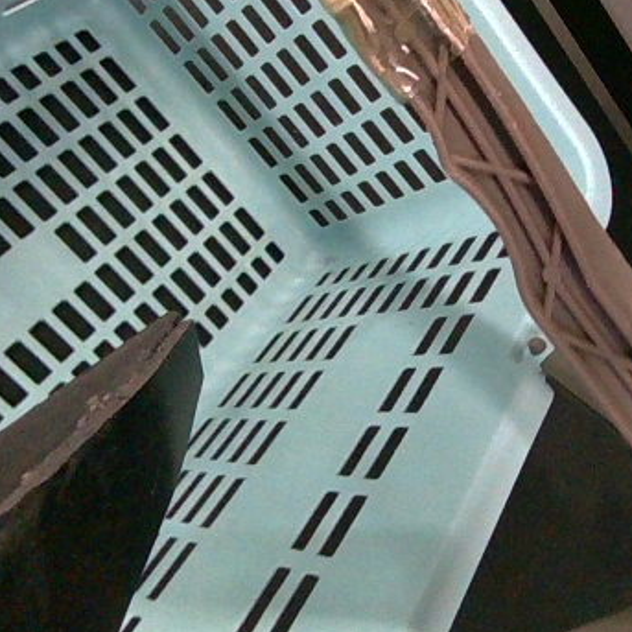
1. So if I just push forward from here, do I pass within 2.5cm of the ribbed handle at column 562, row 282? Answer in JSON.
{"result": true}
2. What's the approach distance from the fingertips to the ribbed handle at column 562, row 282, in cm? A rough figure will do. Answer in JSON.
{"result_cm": 2}
